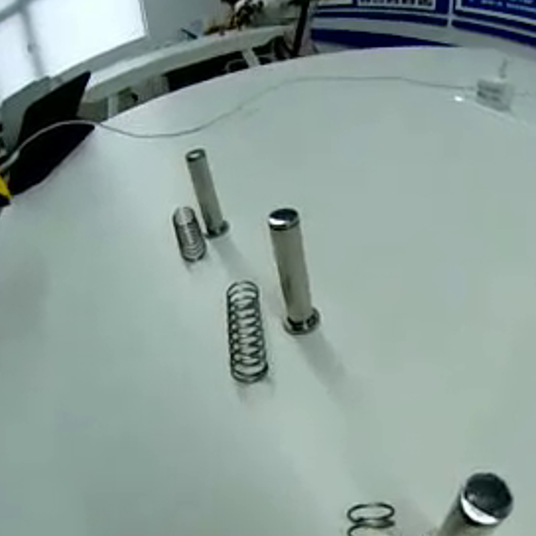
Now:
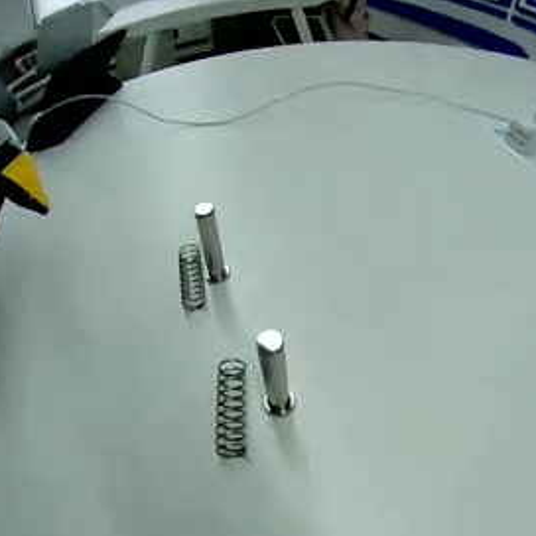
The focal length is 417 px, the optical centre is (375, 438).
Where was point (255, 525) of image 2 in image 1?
[288, 454]
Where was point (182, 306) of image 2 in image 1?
[181, 261]
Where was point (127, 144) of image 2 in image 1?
[106, 163]
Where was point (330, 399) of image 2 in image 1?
[357, 311]
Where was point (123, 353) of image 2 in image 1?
[119, 316]
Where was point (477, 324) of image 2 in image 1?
[498, 233]
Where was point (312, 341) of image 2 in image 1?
[327, 266]
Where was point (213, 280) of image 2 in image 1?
[212, 235]
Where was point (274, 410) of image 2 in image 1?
[297, 328]
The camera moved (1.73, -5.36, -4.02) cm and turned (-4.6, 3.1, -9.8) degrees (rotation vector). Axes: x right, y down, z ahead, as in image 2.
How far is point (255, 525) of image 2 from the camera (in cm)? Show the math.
In image 1: (288, 454)
Lens distortion: too large to triangulate
Depth by eye ≈ 19.0 cm
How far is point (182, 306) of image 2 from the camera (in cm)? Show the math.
In image 1: (181, 261)
Lens distortion: too large to triangulate
Depth by eye ≈ 23.3 cm
